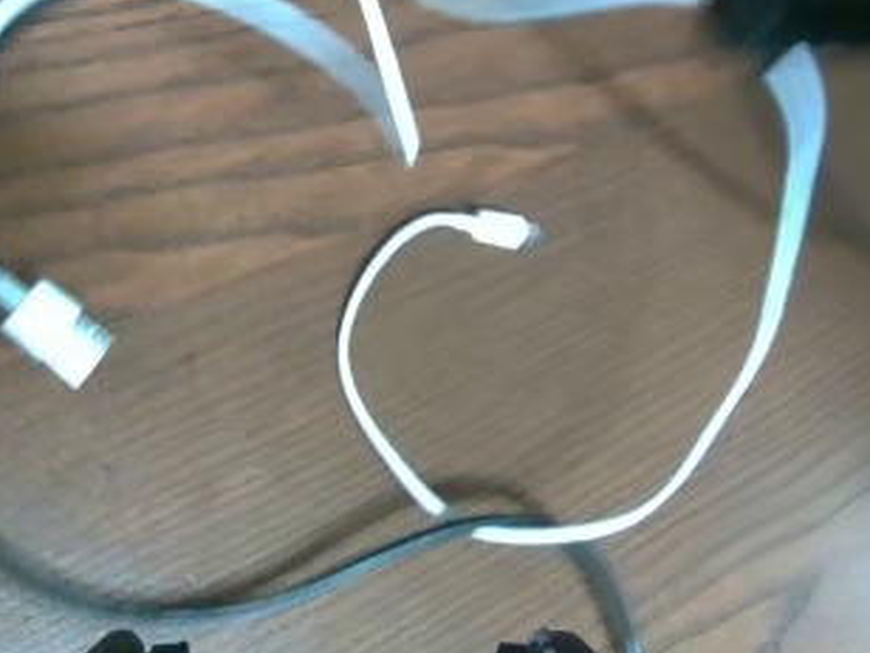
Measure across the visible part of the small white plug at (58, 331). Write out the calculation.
Actual size ~ 2.5 cm
Endpoints: (22, 303), (97, 362)
Size in the image = sqrt((97 - 22)**2 + (362 - 303)**2) = 95 px
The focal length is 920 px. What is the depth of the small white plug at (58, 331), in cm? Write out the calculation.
Distance = focal length * actual size / size in the image = 920 * 2.5 / 95 = 24.2 cm
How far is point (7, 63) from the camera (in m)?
0.252
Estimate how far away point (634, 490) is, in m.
0.316
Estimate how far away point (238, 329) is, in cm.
26.8
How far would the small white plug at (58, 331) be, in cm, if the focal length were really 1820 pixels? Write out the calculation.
Distance = focal length * actual size / size in the image = 1820 * 2.5 / 95 = 47.9 cm
